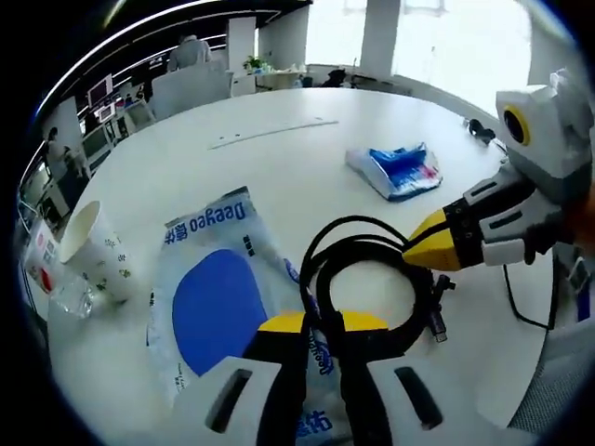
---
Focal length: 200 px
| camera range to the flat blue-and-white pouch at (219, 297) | 0.123 metres |
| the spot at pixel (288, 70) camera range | 2.441 metres |
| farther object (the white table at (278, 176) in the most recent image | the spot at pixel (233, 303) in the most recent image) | the white table at (278, 176) in the most recent image |
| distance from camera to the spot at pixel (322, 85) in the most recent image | 2.060 metres |
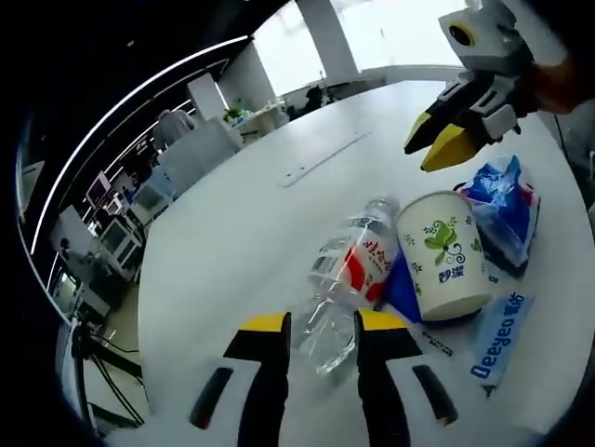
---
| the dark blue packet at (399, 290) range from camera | 0.154 metres |
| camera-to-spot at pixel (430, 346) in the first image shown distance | 0.112 metres |
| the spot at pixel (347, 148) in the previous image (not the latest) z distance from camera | 0.312 metres |
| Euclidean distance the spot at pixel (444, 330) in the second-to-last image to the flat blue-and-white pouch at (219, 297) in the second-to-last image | 0.168 metres |
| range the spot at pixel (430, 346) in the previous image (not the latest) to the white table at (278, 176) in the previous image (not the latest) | 0.245 metres |
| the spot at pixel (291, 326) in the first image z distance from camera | 0.088 metres |
